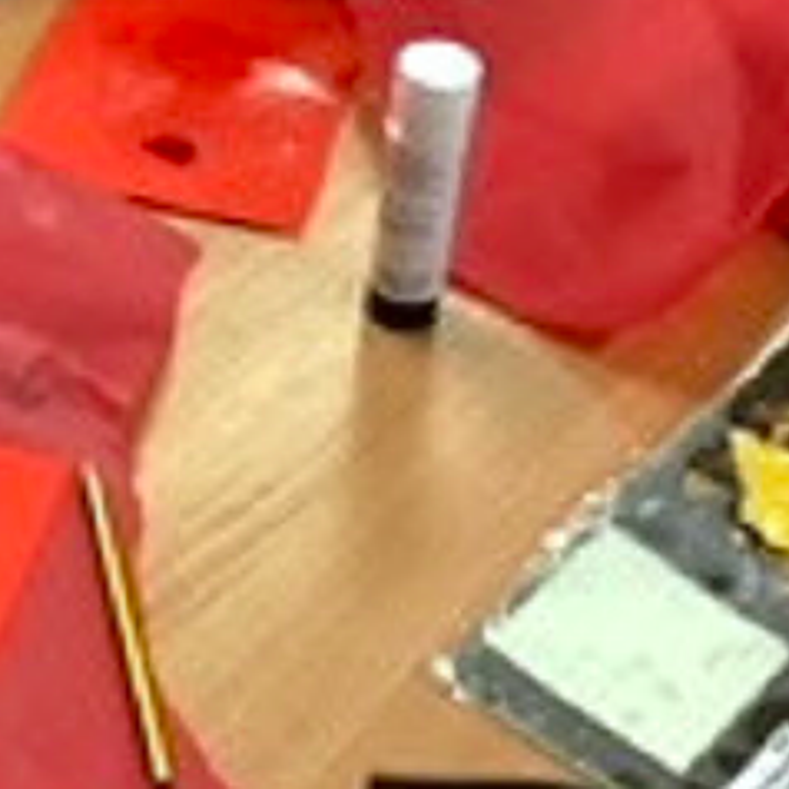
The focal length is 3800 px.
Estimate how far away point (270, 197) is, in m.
1.485
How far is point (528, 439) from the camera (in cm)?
138.5
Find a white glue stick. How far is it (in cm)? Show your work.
Pixel: (422, 180)
Endpoints: (399, 329), (442, 41)
Apparent size = √((442 - 399)² + (329 - 41)²) = 291 px
Physical size ≈ 10.7 cm
Distance = focal length × physical size / apparent size = 3800 × 10.7 / 291 = 139.7 cm
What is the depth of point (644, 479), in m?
1.366
